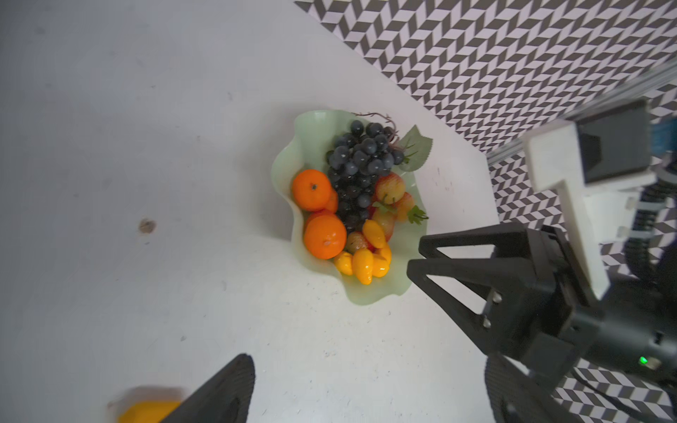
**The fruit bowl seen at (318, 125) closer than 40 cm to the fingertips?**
yes

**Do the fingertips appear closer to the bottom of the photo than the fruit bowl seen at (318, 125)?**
yes

